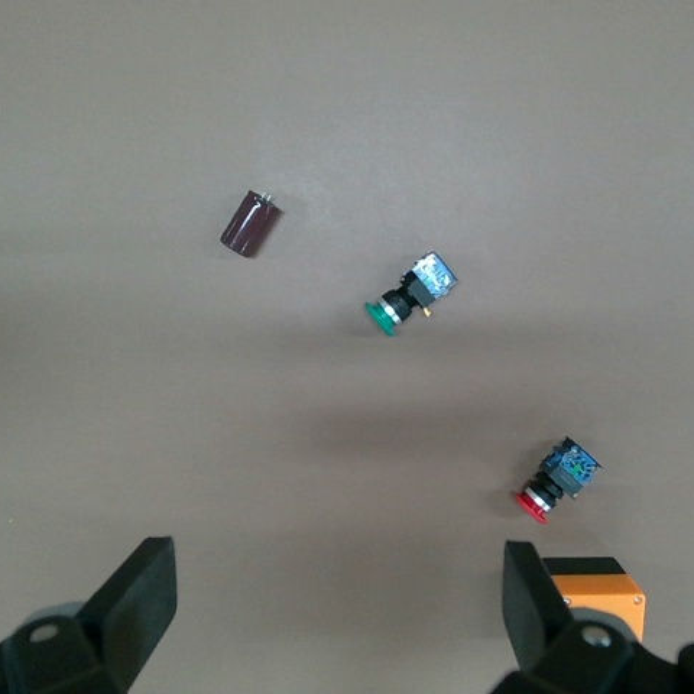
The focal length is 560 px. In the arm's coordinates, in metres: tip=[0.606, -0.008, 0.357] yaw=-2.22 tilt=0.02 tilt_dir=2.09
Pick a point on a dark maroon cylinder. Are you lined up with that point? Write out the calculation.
Dark maroon cylinder: pixel (256, 216)
Spot straight below the gripper: (369, 360)
Gap right in the picture ≈ -0.094 m
Gap up in the picture ≈ 0.130 m
Picture right, in the arm's axes = (cos(yaw), sin(yaw)) = (cos(-2.22), sin(-2.22)) = (-0.605, -0.797)
Picture up, in the arm's axes = (-sin(yaw), cos(yaw)) = (0.797, -0.605)
Move = gap right × picture right + gap up × picture up = -0.094 × (-0.605, -0.797) + 0.130 × (0.797, -0.605) = (0.160, -0.004) m
Target = tip + move = (0.606, -0.008) + (0.160, -0.004) = (0.766, -0.012) m
Length of the move = √(0.160² + (-0.004)²) = 0.160 m
Lined up (within 0.02 m)? 0.160 ≥ 0.02, so no
